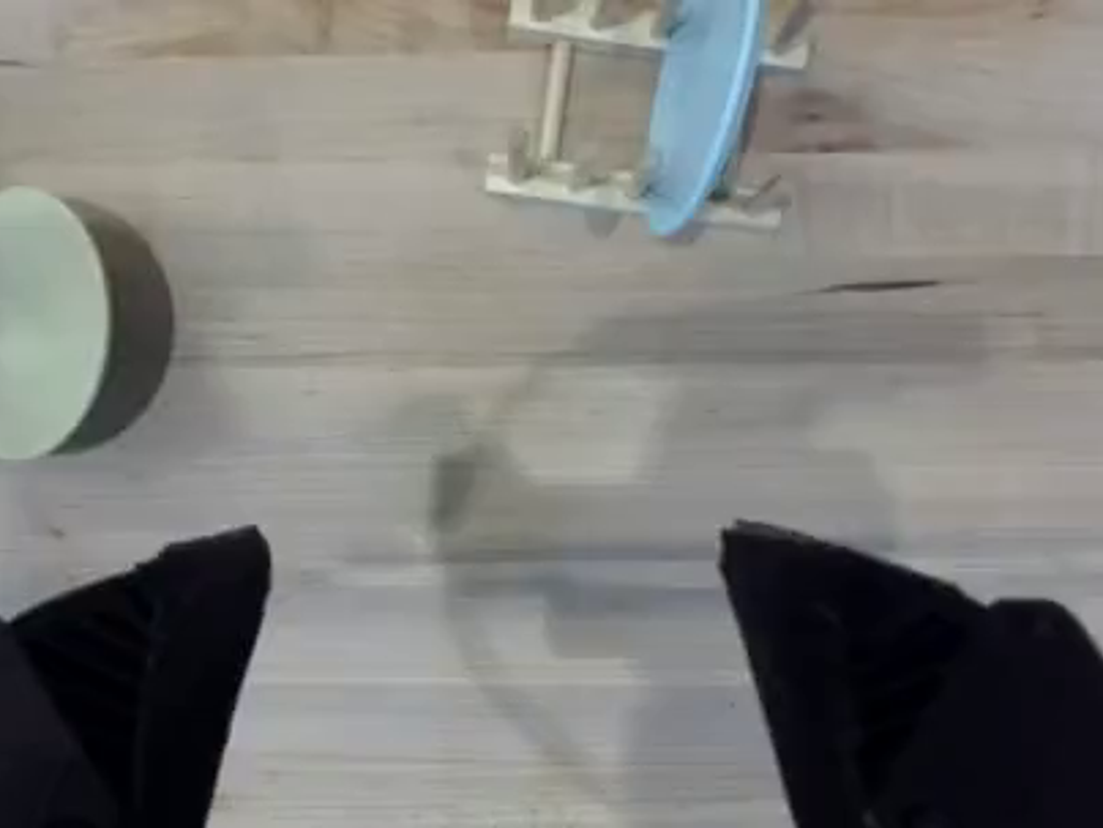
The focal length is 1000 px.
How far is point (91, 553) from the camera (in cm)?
46.1
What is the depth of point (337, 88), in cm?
44.1
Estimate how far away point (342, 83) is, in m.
0.441
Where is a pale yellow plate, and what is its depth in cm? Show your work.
Pixel: (23, 373)
Opposite edges: (7, 458), (43, 193)
Span in the image = √((43 − 7)² + (458 − 193)²) = 267 px
Real span ≈ 11.6 cm
Distance = focal length × real span / span in the image = 1000 × 11.6 / 267 = 43.4 cm
